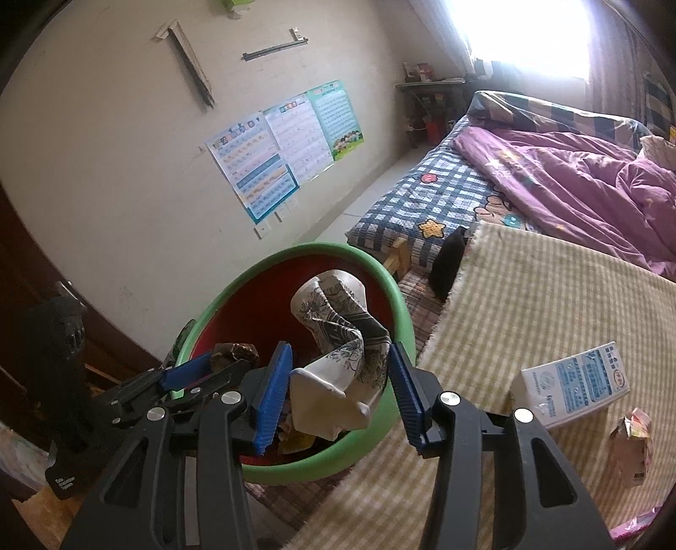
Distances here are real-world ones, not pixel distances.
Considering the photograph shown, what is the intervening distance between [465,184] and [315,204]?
3.504 feet

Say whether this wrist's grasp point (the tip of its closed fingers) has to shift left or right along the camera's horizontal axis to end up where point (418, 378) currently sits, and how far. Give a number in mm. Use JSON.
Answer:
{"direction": "right", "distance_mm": 28}

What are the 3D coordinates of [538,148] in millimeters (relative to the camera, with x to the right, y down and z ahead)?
(967, -665, 840)

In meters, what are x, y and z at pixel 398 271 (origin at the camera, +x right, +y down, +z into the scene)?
(0.181, -0.044, 0.774)

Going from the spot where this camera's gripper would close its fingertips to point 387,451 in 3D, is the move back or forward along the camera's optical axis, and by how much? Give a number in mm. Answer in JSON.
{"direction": "forward", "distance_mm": 47}

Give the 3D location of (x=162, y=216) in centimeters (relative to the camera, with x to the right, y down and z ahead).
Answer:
(-85.6, -33.8, 102.0)

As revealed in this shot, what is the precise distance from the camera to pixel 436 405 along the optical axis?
0.071m

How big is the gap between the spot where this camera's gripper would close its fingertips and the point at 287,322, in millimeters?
218

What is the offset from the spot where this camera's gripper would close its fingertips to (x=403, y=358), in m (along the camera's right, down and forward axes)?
(0.025, -0.008, -0.030)

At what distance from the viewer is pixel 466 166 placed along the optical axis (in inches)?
40.06

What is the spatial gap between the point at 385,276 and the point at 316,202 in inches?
64.19

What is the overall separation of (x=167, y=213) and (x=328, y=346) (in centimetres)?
129.0

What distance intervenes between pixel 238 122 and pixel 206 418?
1500 mm

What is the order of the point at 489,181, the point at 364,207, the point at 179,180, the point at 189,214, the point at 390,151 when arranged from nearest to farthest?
the point at 489,181 → the point at 179,180 → the point at 189,214 → the point at 364,207 → the point at 390,151

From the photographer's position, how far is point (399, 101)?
205.1 centimetres

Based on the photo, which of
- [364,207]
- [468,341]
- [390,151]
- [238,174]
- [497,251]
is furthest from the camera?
[390,151]

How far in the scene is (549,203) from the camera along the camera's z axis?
66.4cm

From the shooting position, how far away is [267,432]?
71 mm

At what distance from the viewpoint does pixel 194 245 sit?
1201 millimetres

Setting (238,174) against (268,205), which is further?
(268,205)

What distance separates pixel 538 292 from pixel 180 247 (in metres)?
1.394

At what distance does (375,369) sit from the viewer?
0.115 m

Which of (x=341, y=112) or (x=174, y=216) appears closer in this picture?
(x=174, y=216)

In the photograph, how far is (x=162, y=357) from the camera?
1.198 m

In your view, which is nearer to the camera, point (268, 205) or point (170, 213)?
point (170, 213)

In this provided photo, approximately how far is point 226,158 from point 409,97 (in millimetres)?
2033

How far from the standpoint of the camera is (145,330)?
1.094 metres
